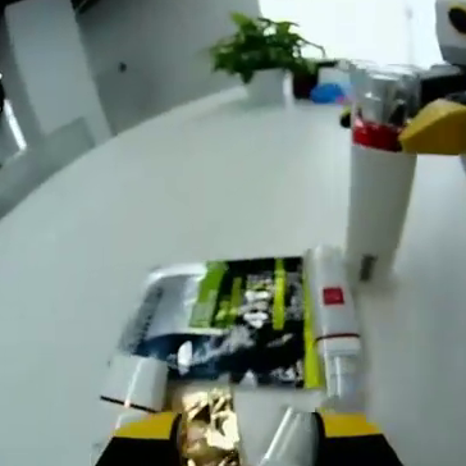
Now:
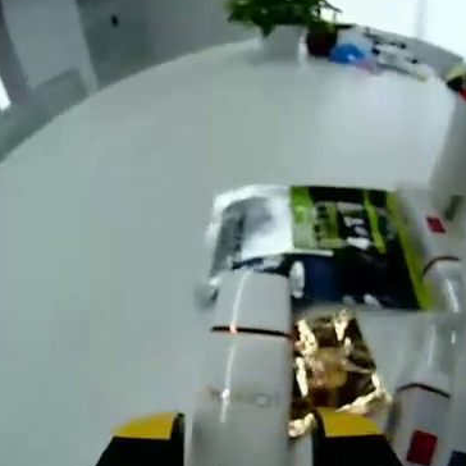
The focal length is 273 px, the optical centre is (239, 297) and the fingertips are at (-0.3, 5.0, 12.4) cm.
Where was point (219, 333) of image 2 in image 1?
[106, 401]
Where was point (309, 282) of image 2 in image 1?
[194, 360]
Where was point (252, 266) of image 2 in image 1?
[151, 345]
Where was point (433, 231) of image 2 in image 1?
[327, 303]
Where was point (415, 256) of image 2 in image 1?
[311, 331]
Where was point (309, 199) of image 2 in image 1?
[220, 275]
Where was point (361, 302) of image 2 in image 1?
[238, 381]
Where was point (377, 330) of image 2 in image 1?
[248, 409]
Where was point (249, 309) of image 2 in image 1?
[122, 384]
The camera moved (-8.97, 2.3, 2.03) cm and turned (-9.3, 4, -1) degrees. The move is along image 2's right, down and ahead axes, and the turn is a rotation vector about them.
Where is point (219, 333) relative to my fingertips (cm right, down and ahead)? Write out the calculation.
In image 1: (106, 401)
Lens distortion: too large to triangulate
Depth by eye ~ 13.0 cm
Right of the camera = (x - centre x) * depth / focal length = (219 - 239) * 13.0 / 273 = -1.0 cm
Down from the camera = (y - centre y) * depth / focal length = (333 - 297) * 13.0 / 273 = 1.7 cm
Offset = (right, down, depth) - fingertips = (-1.0, 1.7, 13.0) - (-0.3, 5.0, 12.4) = (-0.7, -3.3, 0.6) cm
Between the fingers? no
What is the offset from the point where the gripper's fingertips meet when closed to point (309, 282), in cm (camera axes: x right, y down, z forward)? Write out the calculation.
In image 1: (194, 360)
Lens distortion: small
With the camera's turn undone = (194, 360) rotated by (9.3, -4, 1) degrees = (175, 314)
Parallax in x = 175 - 309 = -134 px
Pixels from centre = 175 - 239 = -64 px
Depth = (focal length * move right - pixels from centre * move ahead) / parallax = (273 * (-8.97) - (-64) * 2.03) / (-134) = (-2448.81 - (-129.92)) / (-134) = -2318.89 / (-134) = 17.3 cm
Right of the camera = (x - centre x) * depth / focal length = (309 - 239) * 17.3 / 273 = 4.4 cm
Down from the camera = (y - centre y) * depth / focal length = (282 - 297) * 17.3 / 273 = -1.0 cm
Offset = (right, down, depth) - fingertips = (4.4, -1.0, 17.3) - (-0.3, 5.0, 12.4) = (4.7, -6.0, 4.9) cm
Between the fingers? no
